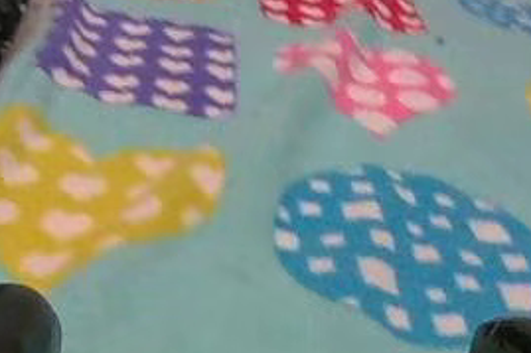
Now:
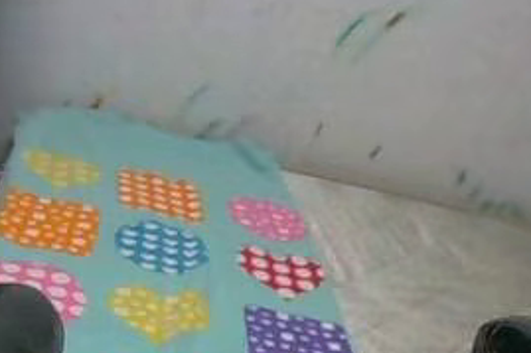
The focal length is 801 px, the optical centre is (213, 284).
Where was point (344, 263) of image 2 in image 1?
out of view
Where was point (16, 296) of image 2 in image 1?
on the gripper
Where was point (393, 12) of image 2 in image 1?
out of view
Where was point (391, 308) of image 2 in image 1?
out of view
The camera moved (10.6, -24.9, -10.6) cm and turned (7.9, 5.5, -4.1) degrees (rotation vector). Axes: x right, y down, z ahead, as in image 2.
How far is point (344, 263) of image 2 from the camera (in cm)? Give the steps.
In image 1: out of view, so can't triangulate
Estimated depth ≈ 116.8 cm
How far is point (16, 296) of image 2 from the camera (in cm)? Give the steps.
In image 1: it moves with the camera, so can't triangulate
Estimated depth ≈ 9.5 cm
